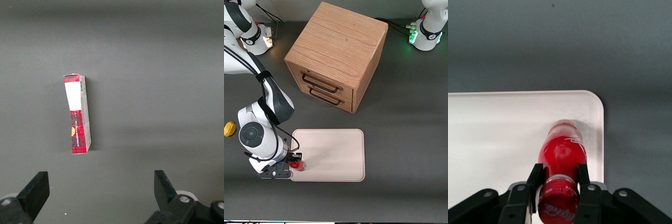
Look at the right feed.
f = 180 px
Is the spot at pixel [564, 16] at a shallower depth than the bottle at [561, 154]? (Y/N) N
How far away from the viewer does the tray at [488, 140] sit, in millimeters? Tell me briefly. From where the picture was taken, the tray at [488, 140] is about 328 millimeters away.
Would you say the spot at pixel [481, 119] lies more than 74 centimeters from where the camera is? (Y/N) N
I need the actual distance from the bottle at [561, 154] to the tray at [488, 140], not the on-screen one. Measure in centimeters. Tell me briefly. The bottle at [561, 154] and the tray at [488, 140] are 21.0 centimeters apart.
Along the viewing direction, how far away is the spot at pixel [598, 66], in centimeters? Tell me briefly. The distance from the camera to the spot at pixel [598, 66] is 30.0 centimeters.
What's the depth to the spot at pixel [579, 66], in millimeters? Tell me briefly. The distance between the lens and the spot at pixel [579, 66] is 304 millimeters.
